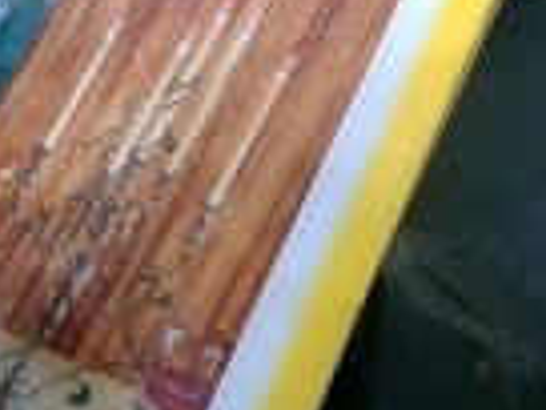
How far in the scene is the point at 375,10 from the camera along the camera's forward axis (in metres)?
0.137

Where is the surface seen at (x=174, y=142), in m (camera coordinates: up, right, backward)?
(0.009, -0.015, -0.133)

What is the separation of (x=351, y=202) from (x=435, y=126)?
0.57 inches

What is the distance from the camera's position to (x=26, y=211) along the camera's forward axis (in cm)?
13.0

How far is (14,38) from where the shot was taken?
0.455 ft

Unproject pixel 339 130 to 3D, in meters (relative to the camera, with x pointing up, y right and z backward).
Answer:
(0.011, 0.009, -0.132)

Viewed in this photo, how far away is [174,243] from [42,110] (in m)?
0.031

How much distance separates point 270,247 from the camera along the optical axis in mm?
126

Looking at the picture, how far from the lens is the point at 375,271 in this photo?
0.340 feet

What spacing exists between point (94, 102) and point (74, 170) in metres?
0.012

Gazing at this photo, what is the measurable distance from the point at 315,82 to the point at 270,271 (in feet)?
0.103

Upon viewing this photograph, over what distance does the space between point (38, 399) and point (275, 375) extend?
35mm

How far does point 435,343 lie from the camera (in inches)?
3.54

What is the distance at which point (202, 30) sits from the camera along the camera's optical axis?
0.453 ft

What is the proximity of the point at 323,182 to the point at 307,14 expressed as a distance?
0.030 m

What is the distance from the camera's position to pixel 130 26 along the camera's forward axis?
139 millimetres

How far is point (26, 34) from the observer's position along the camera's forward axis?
0.455 ft

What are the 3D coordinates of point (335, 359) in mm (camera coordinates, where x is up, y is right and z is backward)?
(-17, 6, -101)
